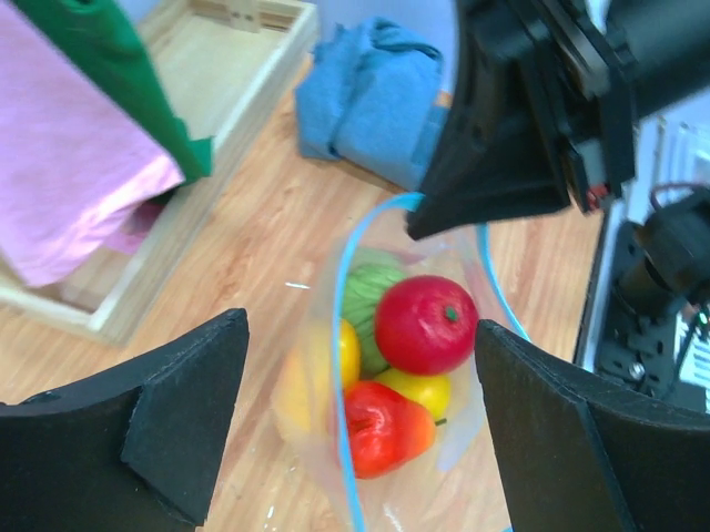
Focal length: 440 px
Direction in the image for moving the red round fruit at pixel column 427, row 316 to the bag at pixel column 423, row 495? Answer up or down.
down
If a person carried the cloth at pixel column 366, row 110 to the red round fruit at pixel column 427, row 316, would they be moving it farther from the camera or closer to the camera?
closer
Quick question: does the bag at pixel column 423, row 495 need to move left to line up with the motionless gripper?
yep
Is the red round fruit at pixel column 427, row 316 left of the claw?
nope
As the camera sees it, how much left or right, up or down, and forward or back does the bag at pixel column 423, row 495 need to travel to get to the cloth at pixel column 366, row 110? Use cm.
left by 4.7 cm, then up by 38.6 cm, then forward by 14.5 cm
